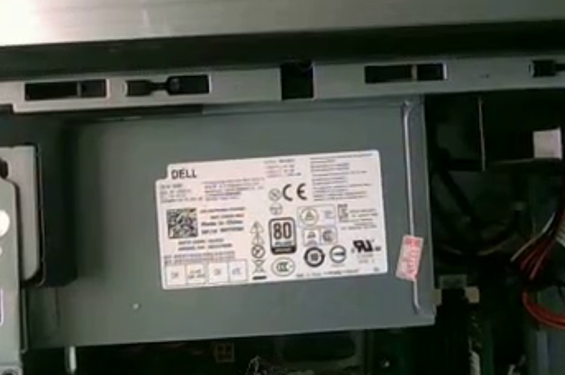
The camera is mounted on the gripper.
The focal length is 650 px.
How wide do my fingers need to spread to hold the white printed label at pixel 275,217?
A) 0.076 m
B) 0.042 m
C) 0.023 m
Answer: B)
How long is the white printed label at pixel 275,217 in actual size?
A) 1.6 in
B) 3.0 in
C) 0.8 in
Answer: B)
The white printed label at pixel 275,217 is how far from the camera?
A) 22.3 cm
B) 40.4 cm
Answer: A)
